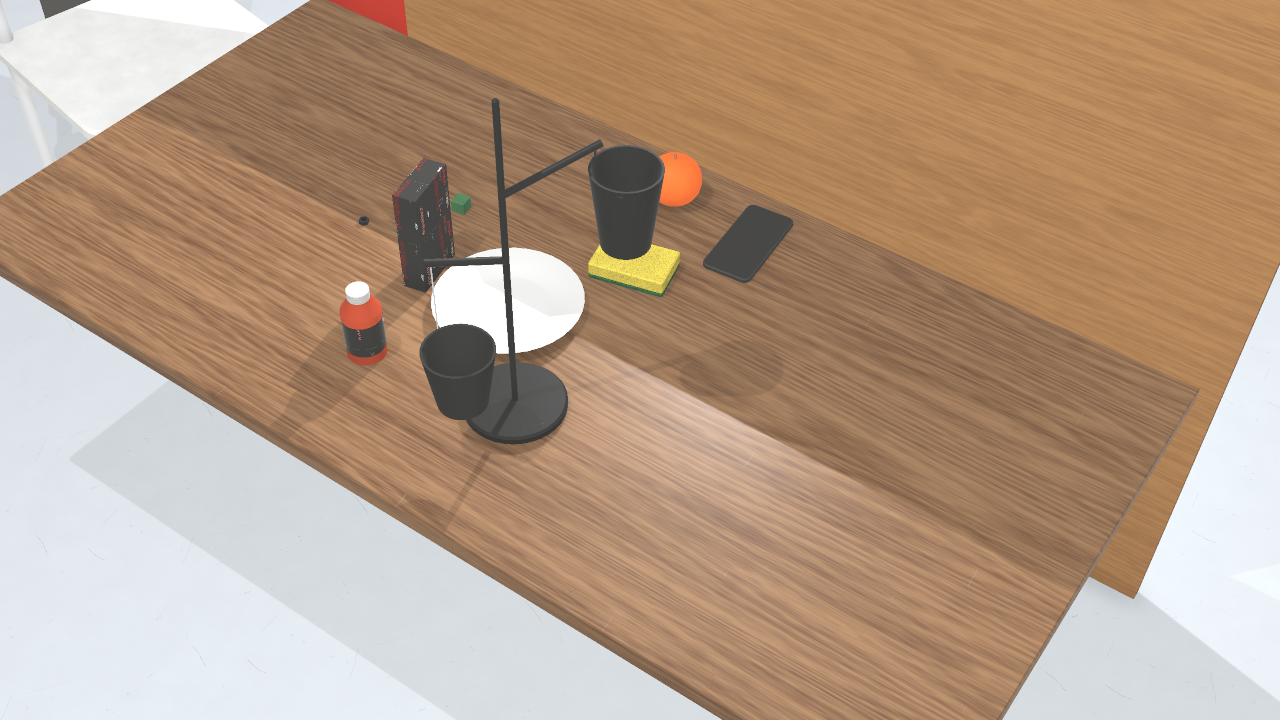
Operator: Of the two, the phone at 748,243 and the cup at 456,360, which is closest to the camera?
Robot: The closer one is the cup.
Operator: What distance separates the cup at 456,360 from the sponge at 638,271 (metres)?
Robot: My estimate is 0.36 m.
Operator: does the spot at 595,179 sit closer to the lens than the sponge at 638,271 does
Return a boolean.
Robot: true
Operator: I wonder if the spot at 514,269 is further away from the camera than the spot at 483,365. Return a boolean.
Robot: true
Operator: How far does the camera sit from the spot at 535,429 (metres)?
Robot: Maybe 1.88 m.
Operator: Give me the depth of the spot at 1033,505. Use metres.
Robot: 1.83 m.
Operator: From the spot at 535,429, how far is the phone at 748,243 (metres)?
Robot: I get 0.46 m.
Operator: So how far is the spot at 526,410 from the spot at 483,365 (metres)?
Robot: I'd say 0.12 m.
